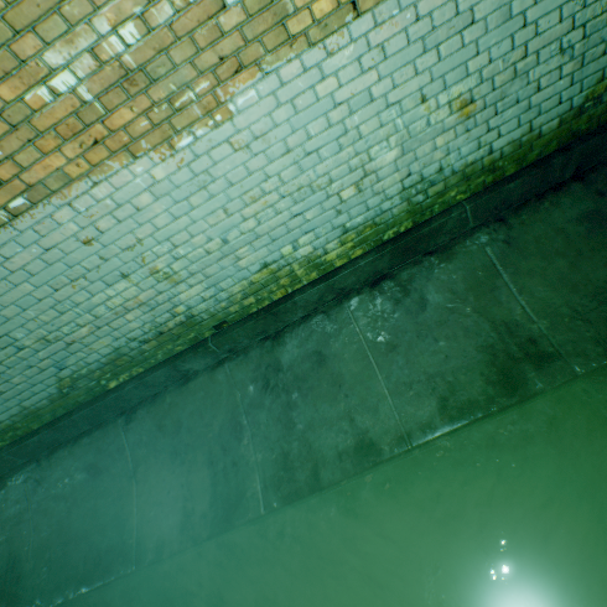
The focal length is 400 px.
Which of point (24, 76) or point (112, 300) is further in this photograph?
point (112, 300)

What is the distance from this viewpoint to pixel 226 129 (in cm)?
251

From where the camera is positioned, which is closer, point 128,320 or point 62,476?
point 128,320

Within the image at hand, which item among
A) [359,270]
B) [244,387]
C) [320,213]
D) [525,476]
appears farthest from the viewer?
[244,387]

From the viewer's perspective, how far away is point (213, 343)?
3.65m

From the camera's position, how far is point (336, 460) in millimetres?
3029

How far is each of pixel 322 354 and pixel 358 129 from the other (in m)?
1.82

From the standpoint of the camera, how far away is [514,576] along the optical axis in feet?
7.29

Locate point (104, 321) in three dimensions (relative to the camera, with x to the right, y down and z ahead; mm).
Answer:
(-1631, 152, 3367)

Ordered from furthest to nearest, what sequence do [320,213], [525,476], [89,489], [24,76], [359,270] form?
[89,489] > [359,270] > [320,213] > [525,476] > [24,76]

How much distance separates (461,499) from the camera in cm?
258

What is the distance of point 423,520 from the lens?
8.59ft

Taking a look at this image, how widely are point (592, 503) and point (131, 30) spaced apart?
3641 mm

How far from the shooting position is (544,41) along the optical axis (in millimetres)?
2506

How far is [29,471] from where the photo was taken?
419 cm

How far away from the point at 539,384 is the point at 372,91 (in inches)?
89.0

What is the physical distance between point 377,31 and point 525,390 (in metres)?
2.48

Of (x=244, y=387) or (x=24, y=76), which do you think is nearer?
(x=24, y=76)

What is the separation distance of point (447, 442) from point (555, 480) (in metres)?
0.69

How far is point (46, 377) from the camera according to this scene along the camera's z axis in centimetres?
367

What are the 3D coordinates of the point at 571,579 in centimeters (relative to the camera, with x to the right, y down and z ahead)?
(149, 153, 210)

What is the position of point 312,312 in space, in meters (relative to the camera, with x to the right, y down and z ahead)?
(0.09, 0.09, 3.60)

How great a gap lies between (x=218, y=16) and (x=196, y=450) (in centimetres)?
325
